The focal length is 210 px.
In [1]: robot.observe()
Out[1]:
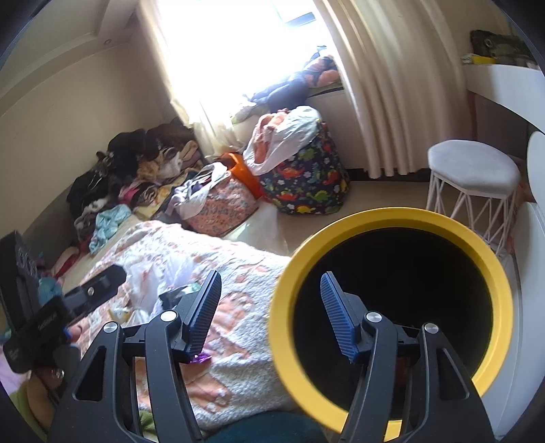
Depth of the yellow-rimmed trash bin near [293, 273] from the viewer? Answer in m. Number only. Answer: 0.2
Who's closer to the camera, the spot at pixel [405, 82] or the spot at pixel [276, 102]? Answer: spot at pixel [405, 82]
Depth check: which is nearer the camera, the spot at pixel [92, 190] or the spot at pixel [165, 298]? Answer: spot at pixel [165, 298]
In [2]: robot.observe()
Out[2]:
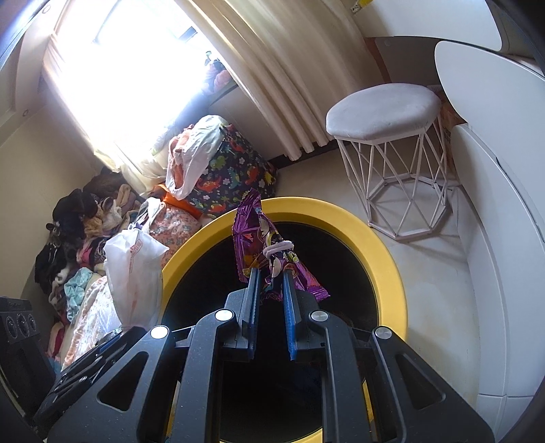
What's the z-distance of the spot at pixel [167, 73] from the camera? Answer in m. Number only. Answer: 1.2
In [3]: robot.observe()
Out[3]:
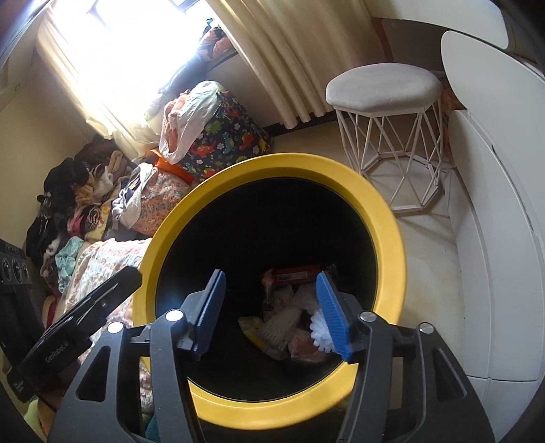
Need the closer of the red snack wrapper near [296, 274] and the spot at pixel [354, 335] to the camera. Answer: spot at pixel [354, 335]
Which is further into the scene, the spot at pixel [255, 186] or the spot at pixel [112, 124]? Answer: spot at pixel [112, 124]
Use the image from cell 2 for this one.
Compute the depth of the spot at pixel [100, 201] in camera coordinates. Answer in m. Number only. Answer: 1.4
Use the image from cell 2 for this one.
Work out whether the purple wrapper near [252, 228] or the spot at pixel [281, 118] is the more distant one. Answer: spot at pixel [281, 118]
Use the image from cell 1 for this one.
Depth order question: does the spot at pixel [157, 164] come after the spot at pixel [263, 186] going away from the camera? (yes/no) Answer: yes
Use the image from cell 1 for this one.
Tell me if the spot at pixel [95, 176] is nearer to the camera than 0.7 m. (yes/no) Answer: no
